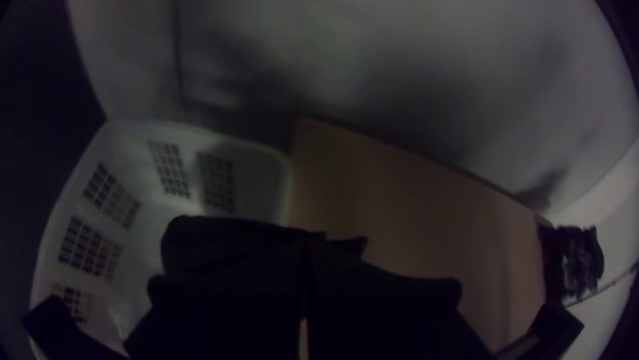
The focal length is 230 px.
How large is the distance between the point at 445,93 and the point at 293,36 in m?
0.386

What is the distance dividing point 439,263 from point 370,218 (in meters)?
0.166

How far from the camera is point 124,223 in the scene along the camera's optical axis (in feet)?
1.441

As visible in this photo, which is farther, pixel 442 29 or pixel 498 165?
pixel 498 165

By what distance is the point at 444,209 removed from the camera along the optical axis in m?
0.420

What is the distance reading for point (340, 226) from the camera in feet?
1.155

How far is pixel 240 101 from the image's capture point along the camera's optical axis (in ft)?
2.036

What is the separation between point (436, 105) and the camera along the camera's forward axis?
1.609 ft

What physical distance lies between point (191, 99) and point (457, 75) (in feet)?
2.486

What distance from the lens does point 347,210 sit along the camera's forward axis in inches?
14.57

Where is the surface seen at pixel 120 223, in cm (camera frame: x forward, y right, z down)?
(42.4, -44.5, 9.4)

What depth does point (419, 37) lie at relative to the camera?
1.196 feet

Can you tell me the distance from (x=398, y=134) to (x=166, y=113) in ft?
2.457

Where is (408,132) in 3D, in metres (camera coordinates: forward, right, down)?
(0.588, 0.295, -0.146)

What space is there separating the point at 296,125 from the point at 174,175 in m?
0.295

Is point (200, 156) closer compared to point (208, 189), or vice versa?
point (200, 156)

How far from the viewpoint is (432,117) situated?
0.523m

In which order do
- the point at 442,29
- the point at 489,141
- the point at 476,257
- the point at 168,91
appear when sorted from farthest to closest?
1. the point at 168,91
2. the point at 489,141
3. the point at 476,257
4. the point at 442,29

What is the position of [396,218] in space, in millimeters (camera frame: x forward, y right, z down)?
(383, 165, 60)

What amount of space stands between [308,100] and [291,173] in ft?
0.945

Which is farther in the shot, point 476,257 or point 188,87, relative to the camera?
point 188,87

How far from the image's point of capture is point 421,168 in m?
0.464

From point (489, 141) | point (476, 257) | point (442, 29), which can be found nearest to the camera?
point (442, 29)
